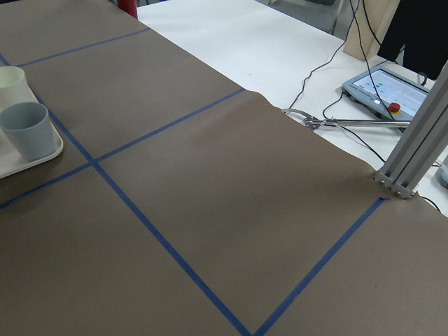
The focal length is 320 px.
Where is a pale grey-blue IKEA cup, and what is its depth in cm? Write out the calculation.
Pixel: (25, 124)
Edges: (20, 103), (33, 159)
Span in the image = √((33 − 20)² + (159 − 103)²) = 57 px
Physical span ≈ 9.8 cm
Distance = focal length × physical span / span in the image = 320 × 9.8 / 57 = 55.0 cm
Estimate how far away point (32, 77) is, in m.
0.757
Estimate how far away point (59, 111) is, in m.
0.679
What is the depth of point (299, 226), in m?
0.526
